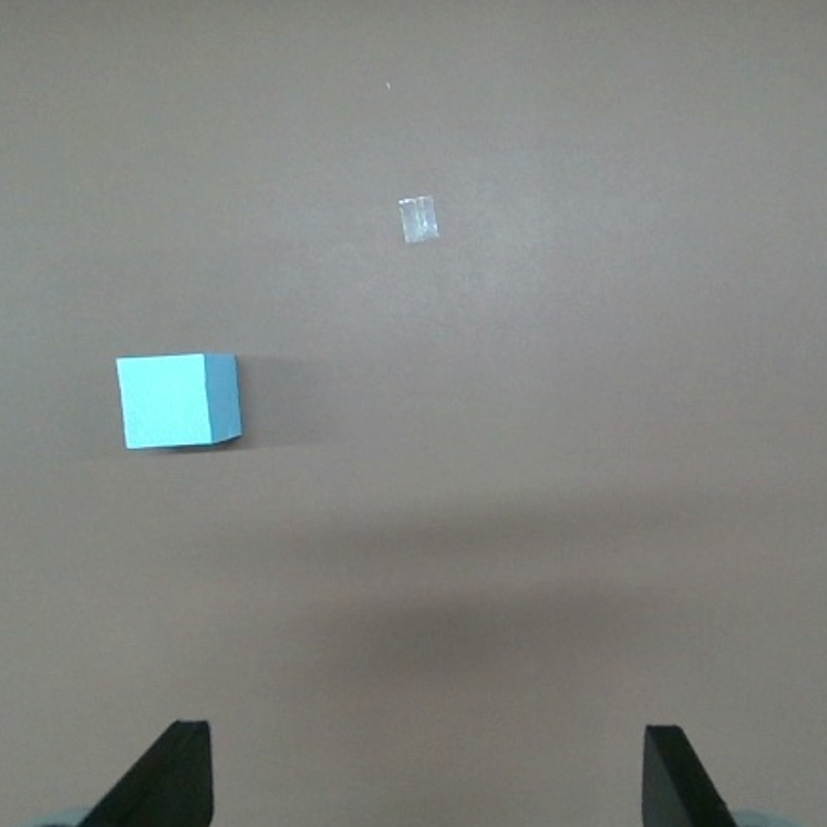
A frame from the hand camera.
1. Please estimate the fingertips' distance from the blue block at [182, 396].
38.4 cm
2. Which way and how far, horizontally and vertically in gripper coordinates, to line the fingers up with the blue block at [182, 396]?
18.5 cm to the left, 7.7 cm up
